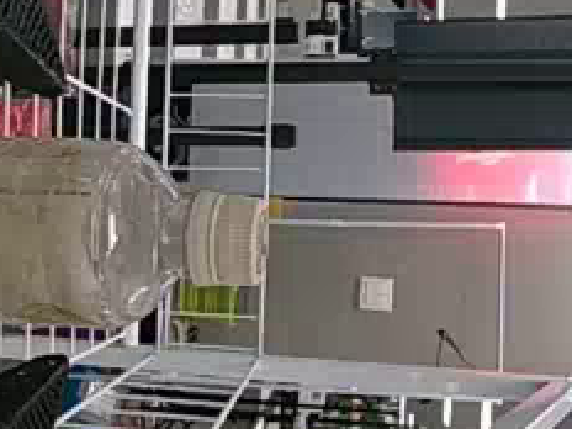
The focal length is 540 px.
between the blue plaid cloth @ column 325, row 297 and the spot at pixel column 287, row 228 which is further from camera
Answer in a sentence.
I can't tell, because I don't see any blue plaid cloth.
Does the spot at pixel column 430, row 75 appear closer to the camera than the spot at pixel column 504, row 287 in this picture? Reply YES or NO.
YES.
